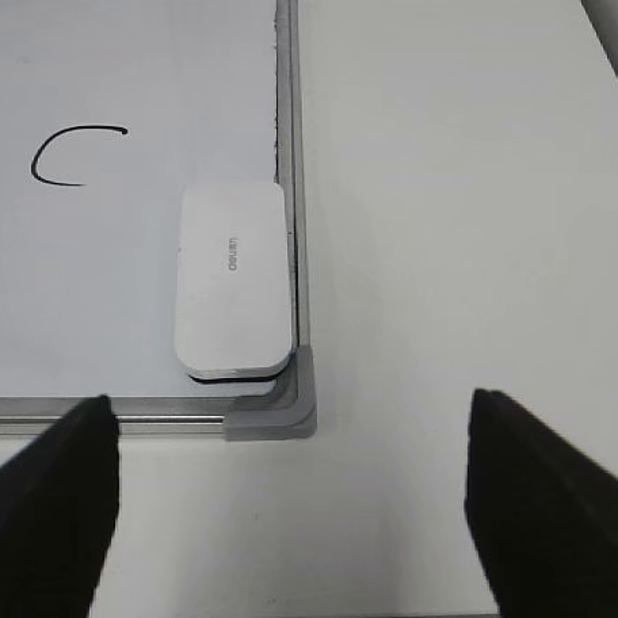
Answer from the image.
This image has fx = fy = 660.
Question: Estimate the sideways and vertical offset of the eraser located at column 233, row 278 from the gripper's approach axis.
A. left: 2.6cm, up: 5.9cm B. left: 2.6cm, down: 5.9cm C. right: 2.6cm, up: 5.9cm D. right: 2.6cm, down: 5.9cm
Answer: B. left: 2.6cm, down: 5.9cm

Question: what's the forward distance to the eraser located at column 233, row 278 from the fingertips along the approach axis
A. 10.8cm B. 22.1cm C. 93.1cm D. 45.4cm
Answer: B. 22.1cm

